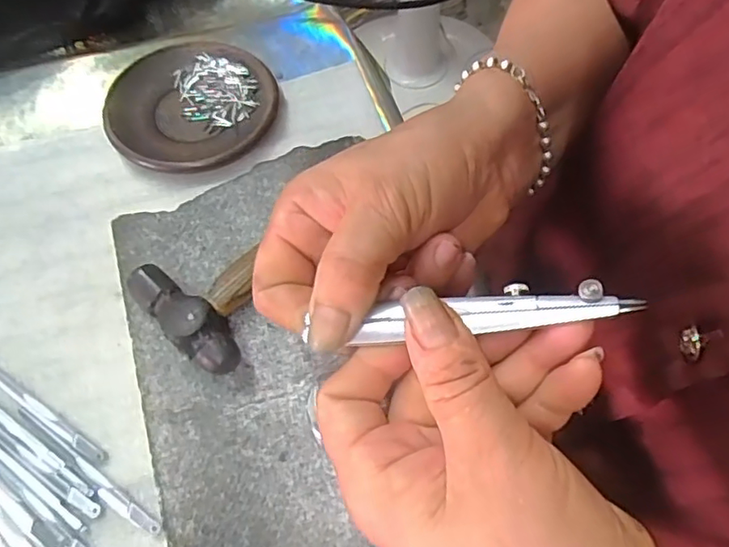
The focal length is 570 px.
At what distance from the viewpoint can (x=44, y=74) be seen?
0.416 meters

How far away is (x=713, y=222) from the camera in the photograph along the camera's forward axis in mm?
205

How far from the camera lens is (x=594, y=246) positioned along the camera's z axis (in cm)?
25.3

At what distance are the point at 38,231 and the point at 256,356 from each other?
191mm

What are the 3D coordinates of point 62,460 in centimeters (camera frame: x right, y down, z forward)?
(-15.4, 9.5, 29.1)

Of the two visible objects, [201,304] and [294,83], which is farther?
[294,83]

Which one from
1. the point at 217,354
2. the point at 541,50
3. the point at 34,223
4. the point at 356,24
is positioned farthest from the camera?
the point at 356,24

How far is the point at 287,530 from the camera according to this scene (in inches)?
9.08

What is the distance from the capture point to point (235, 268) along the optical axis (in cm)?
26.8

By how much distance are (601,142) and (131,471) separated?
0.897ft

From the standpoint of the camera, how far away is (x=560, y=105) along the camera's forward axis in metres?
0.266

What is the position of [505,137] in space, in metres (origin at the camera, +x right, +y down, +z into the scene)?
(0.056, -0.054, 0.227)

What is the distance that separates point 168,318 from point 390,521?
0.459 feet

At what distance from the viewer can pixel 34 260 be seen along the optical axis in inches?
13.67

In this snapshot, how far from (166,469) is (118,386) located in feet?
0.303

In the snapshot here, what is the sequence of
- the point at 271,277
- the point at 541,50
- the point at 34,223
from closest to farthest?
the point at 271,277
the point at 541,50
the point at 34,223

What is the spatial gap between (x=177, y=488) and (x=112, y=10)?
0.367 meters

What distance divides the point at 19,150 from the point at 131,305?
0.652 feet

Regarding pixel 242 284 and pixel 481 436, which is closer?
pixel 481 436

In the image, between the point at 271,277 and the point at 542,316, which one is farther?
the point at 271,277

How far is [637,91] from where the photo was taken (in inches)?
8.64

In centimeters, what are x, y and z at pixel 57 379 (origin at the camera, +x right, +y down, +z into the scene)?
(-17.0, 5.9, 31.5)

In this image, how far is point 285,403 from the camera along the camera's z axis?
0.834 feet
